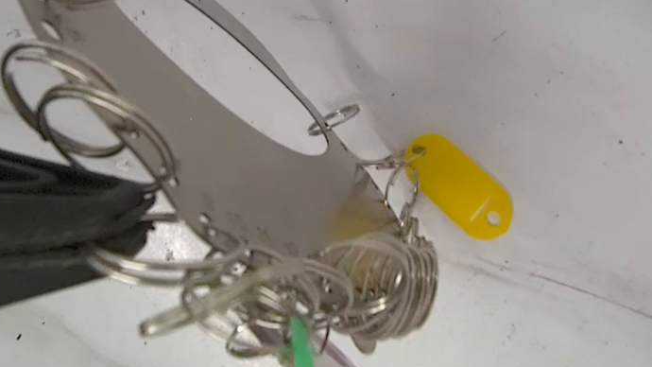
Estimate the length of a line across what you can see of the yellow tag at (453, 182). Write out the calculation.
Physical size ≈ 5.0 cm
Edge pixels: (410, 145), (507, 230)
Size in the image = √((507 − 410)² + (230 − 145)²) = 129 px
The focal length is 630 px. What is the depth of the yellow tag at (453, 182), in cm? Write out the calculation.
Distance = focal length × physical size ÷ size in the image = 630 × 5.0 ÷ 129 = 24.4 cm
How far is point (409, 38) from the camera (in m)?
0.266
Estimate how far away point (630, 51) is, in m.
0.242
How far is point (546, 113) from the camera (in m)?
0.250
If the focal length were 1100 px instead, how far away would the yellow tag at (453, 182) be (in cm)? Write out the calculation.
Distance = focal length × physical size ÷ size in the image = 1100 × 5.0 ÷ 129 = 42.6 cm
